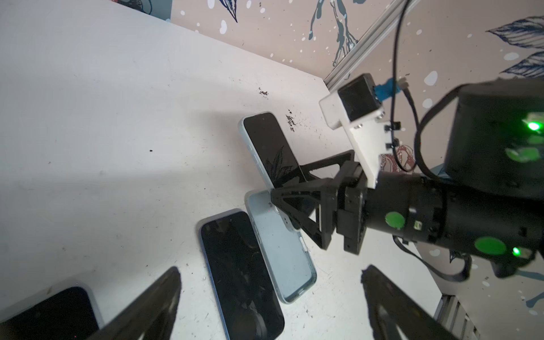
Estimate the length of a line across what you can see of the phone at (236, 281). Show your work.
Physical size ≈ 7.2 cm
Edges: (214, 288), (268, 271)
Apparent size = √((268 - 214)² + (288 - 271)²) = 57 px
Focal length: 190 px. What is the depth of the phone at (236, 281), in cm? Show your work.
Depth = focal length · physical size / apparent size = 190 · 7.2 / 57 = 24.0 cm
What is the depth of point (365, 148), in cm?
17.1
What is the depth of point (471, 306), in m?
0.494
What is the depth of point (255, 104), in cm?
42.3
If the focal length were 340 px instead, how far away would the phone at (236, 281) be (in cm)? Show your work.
Depth = focal length · physical size / apparent size = 340 · 7.2 / 57 = 42.9 cm
